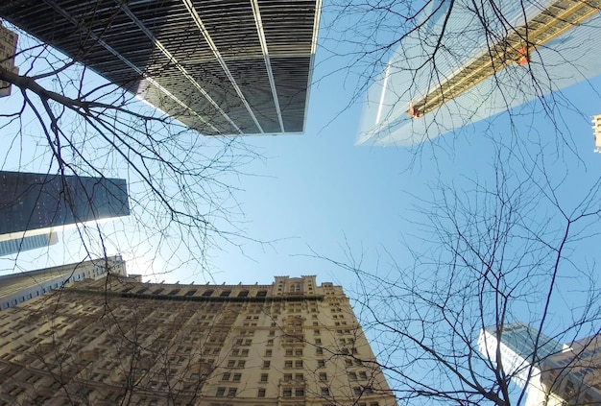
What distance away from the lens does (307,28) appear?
134ft

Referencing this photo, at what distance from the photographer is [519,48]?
19.6ft

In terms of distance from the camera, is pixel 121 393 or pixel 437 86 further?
pixel 121 393

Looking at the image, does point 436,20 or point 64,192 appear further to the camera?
point 436,20

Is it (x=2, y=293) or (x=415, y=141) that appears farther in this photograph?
(x=2, y=293)

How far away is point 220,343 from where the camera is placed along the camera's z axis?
106 ft

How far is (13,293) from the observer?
77.5 m

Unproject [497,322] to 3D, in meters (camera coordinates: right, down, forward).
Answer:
(3.37, 2.05, 6.64)

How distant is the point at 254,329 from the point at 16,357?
60.0ft

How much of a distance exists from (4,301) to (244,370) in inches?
2708

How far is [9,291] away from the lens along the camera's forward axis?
79.4 meters

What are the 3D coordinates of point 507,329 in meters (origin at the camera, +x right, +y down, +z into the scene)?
(3.97, 2.43, 7.45)

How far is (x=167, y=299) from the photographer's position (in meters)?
47.6

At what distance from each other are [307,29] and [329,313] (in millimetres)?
30184

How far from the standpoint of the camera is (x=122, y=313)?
104ft

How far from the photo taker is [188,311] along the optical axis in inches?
1526

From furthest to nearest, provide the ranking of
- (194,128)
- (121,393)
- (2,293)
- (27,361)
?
(2,293), (27,361), (121,393), (194,128)

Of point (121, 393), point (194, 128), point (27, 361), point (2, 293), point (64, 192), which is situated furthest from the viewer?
point (2, 293)

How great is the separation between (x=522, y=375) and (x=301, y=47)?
45.3 m

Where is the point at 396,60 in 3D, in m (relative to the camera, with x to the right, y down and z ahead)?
(1.51, -2.22, 6.07)

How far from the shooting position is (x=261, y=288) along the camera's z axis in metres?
52.8

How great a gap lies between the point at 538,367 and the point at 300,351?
77.4 feet

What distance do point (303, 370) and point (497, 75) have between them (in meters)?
24.0
